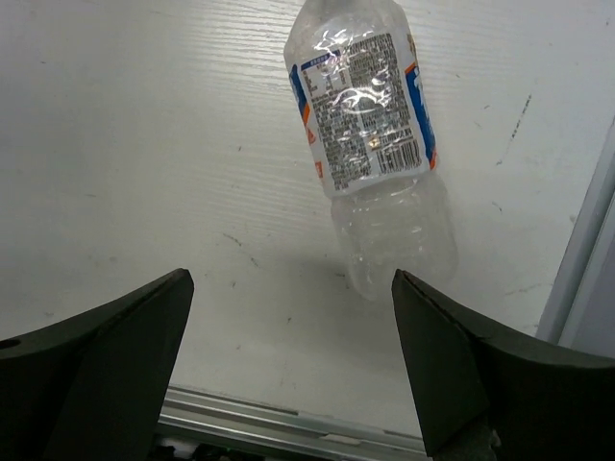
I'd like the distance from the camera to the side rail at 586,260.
about 26.0 centimeters

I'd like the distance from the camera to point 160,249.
about 29.1 centimeters

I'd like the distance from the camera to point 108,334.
about 8.8 centimeters

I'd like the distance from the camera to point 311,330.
about 29.5 centimeters

